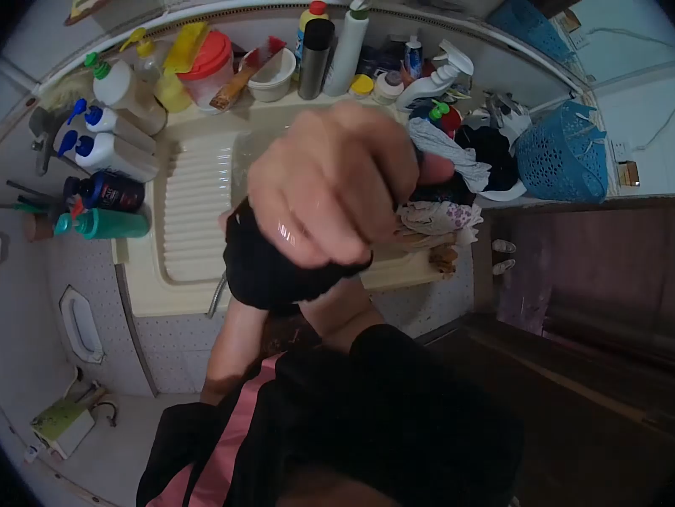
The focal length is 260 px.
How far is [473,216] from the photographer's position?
1.781 feet

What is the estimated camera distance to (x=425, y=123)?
0.47 m

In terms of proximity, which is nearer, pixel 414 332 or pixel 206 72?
pixel 206 72

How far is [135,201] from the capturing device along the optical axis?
1.465 ft

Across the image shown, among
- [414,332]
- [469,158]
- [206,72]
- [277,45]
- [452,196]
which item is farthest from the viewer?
[414,332]

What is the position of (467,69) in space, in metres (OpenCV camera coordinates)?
(0.245, -0.348, 0.352)

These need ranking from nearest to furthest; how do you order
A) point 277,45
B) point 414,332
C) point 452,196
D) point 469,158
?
point 277,45
point 469,158
point 452,196
point 414,332

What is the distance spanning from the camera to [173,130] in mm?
502

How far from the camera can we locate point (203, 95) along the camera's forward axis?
43.9cm

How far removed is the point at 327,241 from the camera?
11.7cm

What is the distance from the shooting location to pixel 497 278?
1.53m

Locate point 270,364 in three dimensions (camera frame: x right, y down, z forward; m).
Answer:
(-0.089, 0.146, 0.313)

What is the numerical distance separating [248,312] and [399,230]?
36.2 centimetres

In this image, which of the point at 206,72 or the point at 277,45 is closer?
the point at 206,72

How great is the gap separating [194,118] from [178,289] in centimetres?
41.2

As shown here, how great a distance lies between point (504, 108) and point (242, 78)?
2.697ft

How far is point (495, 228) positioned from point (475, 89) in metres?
1.10

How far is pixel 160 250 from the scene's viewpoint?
0.51 meters

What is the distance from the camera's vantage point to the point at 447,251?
0.58 m

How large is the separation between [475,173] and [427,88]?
22.2 centimetres

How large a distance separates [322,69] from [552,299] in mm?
2366

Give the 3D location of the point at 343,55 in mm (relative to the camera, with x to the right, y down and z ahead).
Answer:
(8, -385, 397)

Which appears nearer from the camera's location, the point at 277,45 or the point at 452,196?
the point at 277,45
